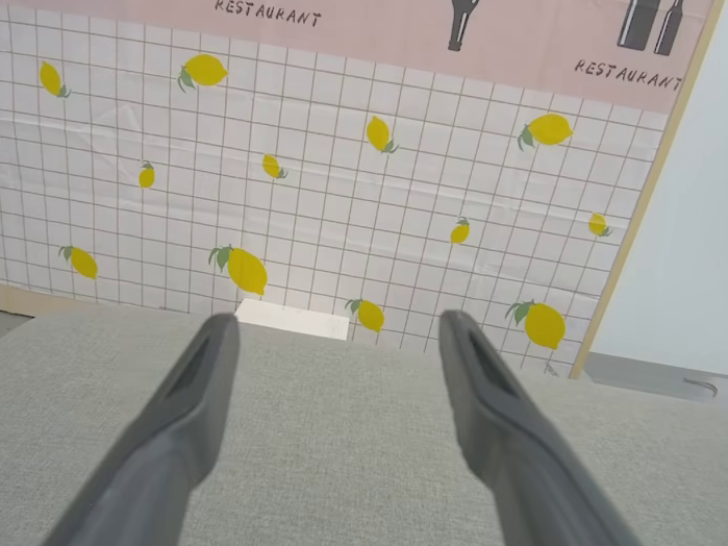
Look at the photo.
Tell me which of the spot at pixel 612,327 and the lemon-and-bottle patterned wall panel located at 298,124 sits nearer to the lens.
lemon-and-bottle patterned wall panel located at 298,124
